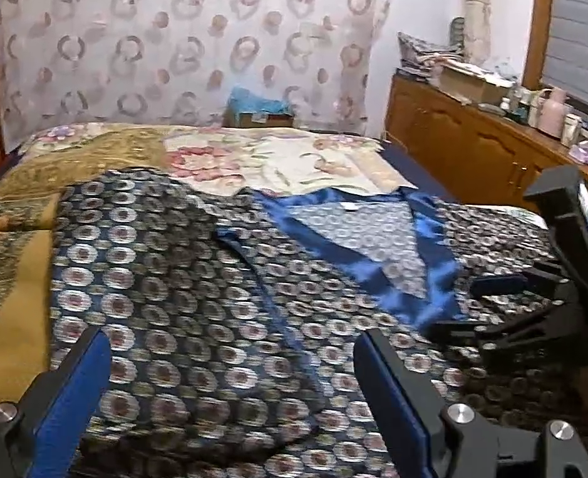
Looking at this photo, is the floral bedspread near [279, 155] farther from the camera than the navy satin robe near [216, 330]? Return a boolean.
True
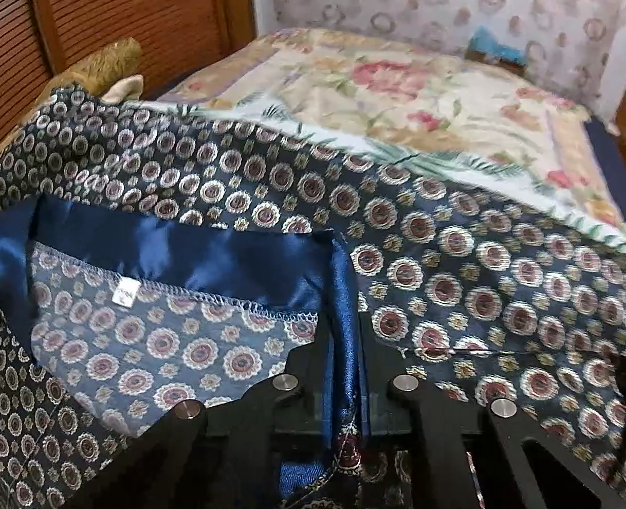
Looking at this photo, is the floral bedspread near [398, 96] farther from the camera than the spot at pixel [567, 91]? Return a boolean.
False
